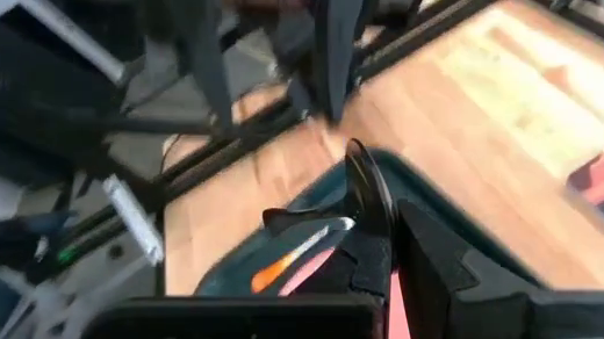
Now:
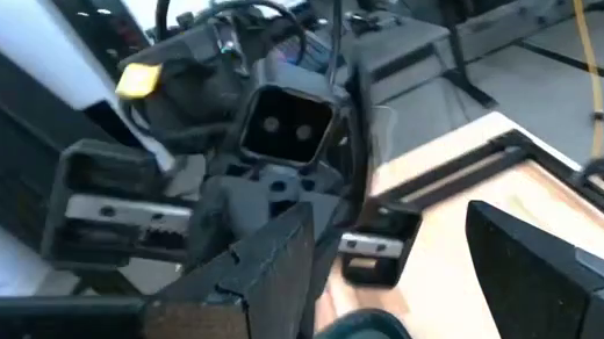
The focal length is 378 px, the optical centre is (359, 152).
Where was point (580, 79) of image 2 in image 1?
out of view
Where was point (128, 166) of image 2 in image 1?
moved
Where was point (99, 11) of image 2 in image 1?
out of view
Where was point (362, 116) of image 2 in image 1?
moved
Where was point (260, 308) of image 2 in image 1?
on the gripper
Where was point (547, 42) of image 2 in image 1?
out of view
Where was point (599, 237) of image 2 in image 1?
[580, 55]
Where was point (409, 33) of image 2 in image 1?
out of view
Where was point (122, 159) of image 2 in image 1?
moved
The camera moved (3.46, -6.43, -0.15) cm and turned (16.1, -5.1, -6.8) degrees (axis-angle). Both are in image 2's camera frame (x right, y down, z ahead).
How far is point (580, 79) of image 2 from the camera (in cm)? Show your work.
Match in image 1: out of view, so can't triangulate
Depth by eye: about 235.8 cm
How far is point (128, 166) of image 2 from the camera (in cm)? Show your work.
Match in image 1: it moved, so can't triangulate
Depth by eye: about 18.0 cm
